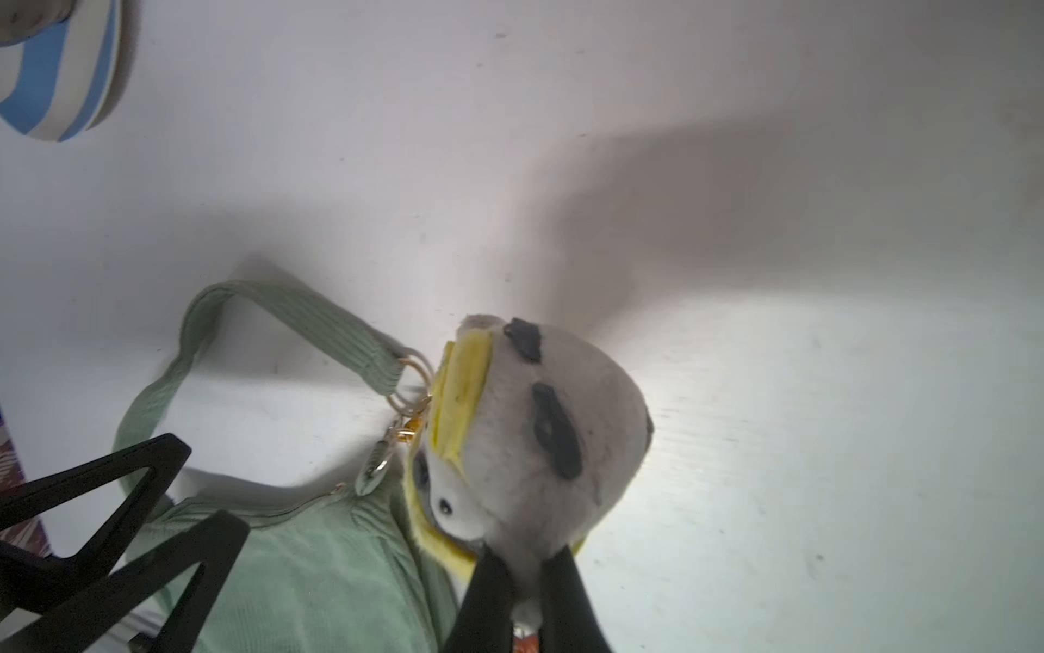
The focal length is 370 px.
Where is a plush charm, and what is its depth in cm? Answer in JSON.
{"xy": [509, 497], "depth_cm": 7.1}
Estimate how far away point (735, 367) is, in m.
0.140
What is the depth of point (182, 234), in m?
0.226
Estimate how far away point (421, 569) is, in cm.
21.2
